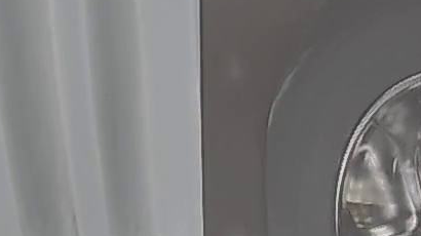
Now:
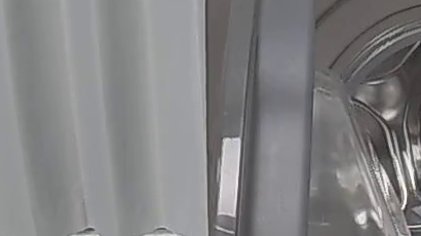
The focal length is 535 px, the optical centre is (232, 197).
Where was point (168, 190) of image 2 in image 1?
[163, 203]
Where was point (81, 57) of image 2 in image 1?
[70, 64]
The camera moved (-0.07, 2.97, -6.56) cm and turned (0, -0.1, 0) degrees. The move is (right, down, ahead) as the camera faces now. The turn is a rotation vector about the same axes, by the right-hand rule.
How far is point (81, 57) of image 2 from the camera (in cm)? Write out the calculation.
Same point in image 1: (70, 64)
Lens distortion: too large to triangulate
Depth by eye ≈ 107.9 cm
